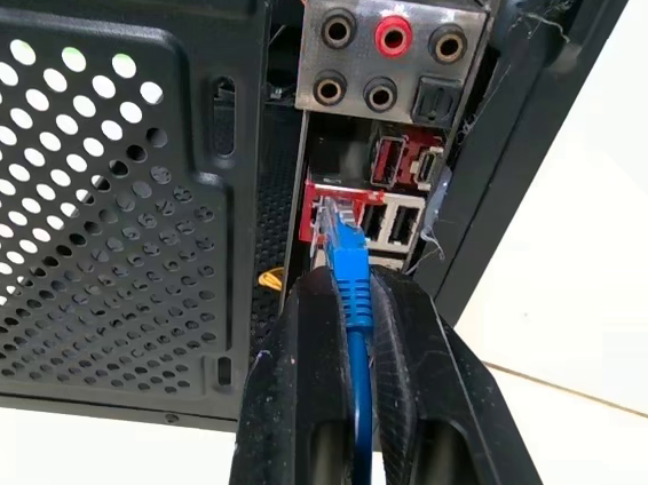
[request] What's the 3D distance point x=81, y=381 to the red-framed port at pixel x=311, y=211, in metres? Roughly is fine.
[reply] 0.13 m
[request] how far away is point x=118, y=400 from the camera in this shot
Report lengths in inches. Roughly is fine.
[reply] 8 in
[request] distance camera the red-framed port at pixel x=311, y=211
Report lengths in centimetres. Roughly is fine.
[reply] 13 cm
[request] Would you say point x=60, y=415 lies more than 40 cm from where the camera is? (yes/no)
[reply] No
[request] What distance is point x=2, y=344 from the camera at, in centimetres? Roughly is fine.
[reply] 17 cm
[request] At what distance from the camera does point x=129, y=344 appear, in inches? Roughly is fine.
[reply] 7 in
